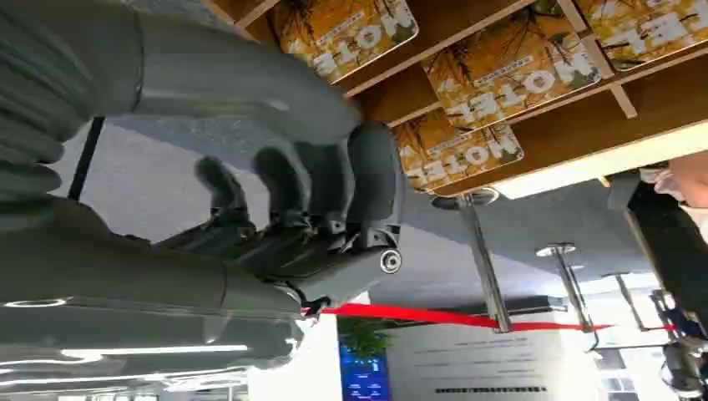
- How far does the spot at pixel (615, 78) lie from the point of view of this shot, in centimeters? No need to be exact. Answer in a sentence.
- Relative to the camera, the spot at pixel (615, 78) sits at a depth of 16 centimeters.
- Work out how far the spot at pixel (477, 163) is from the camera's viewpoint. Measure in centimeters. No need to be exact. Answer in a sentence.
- From the lens, the spot at pixel (477, 163) is about 18 centimeters away.
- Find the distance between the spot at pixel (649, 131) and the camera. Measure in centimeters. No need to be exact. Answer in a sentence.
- The spot at pixel (649, 131) appears at a camera distance of 18 centimeters.
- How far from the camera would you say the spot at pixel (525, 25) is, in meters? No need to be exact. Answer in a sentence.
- From where the picture was taken, the spot at pixel (525, 25) is about 0.15 meters away.
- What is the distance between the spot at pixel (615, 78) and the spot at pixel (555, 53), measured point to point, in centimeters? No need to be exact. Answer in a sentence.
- Measured in 3D, the distance from the spot at pixel (615, 78) to the spot at pixel (555, 53) is 4 centimeters.
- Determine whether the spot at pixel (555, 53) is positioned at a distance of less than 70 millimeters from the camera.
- No.
